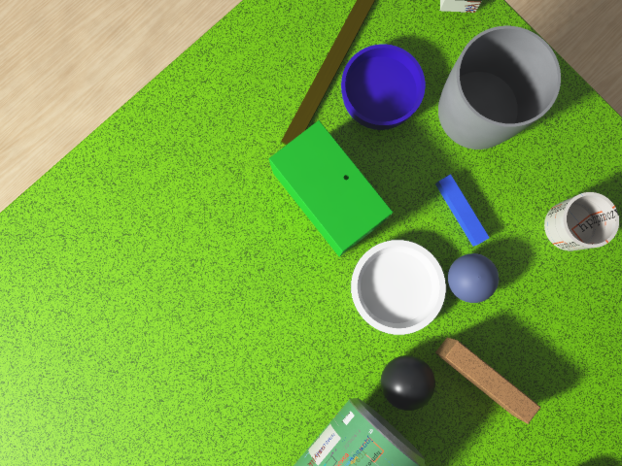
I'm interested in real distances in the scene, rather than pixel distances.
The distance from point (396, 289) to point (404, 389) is 8.5 centimeters.
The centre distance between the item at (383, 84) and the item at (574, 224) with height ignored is 19.6 centimeters.
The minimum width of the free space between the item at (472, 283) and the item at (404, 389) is 5.8 centimeters.
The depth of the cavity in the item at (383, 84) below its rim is 1.6 centimeters.
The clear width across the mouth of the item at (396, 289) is 6.7 centimeters.
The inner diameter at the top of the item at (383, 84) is 6.3 centimeters.
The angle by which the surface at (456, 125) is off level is 87 deg.
